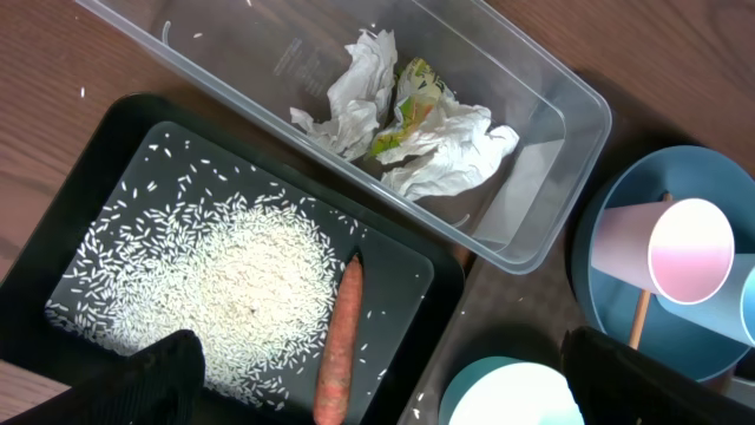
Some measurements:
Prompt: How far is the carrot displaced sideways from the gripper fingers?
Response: Approximately 0.033 m to the left.

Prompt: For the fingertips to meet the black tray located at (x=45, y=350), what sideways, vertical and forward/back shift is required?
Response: To get to the black tray: 0.225 m to the left, 0.123 m down and 0.118 m forward.

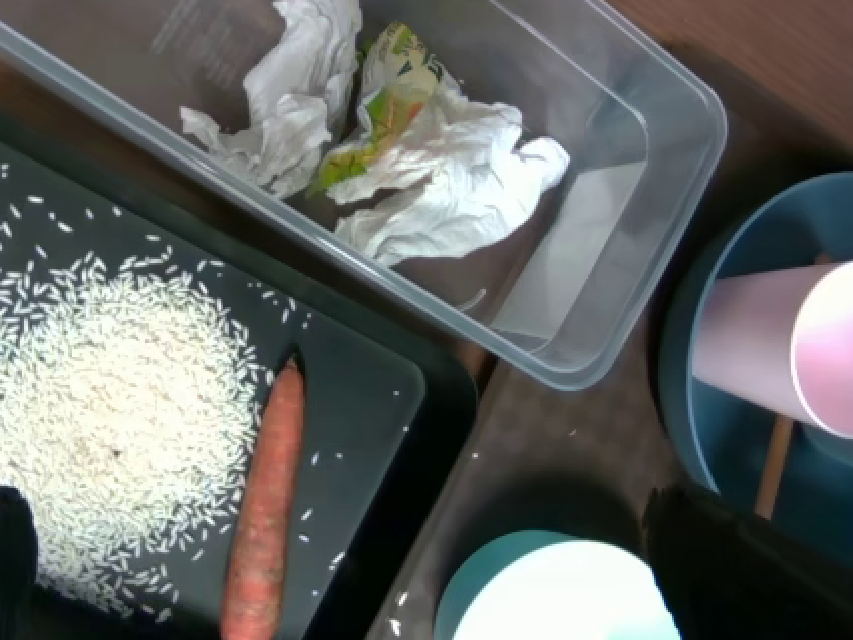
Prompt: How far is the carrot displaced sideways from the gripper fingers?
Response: Approximately 0.033 m to the left.

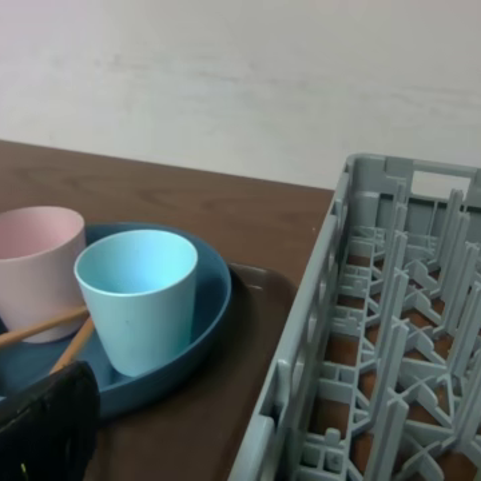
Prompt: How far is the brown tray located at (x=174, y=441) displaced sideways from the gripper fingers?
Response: Approximately 0.080 m to the left.

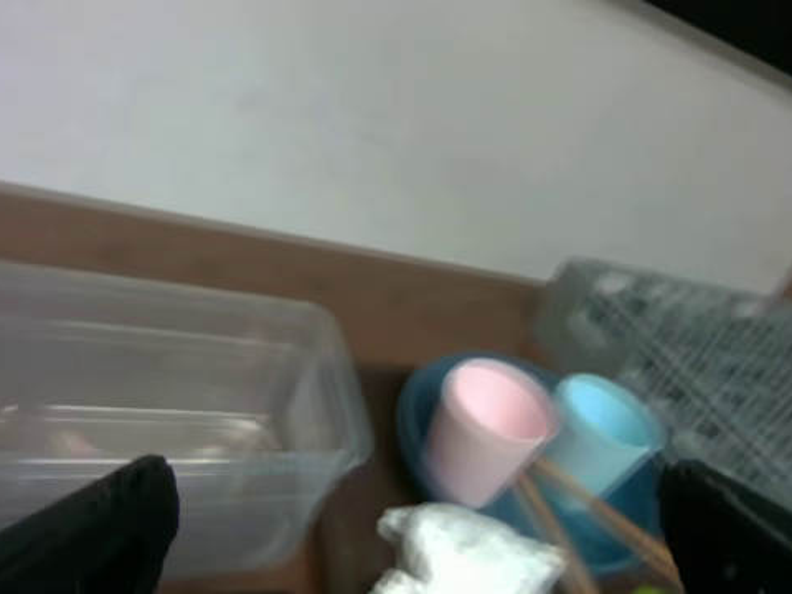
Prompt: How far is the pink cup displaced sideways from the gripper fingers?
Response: Approximately 0.035 m to the right.

